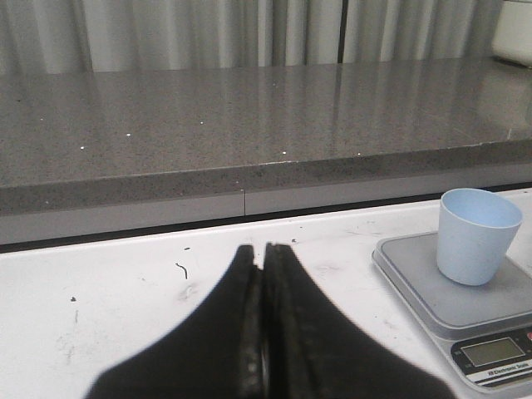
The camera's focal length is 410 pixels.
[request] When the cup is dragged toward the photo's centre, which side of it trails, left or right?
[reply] right
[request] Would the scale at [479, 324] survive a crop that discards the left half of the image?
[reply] yes
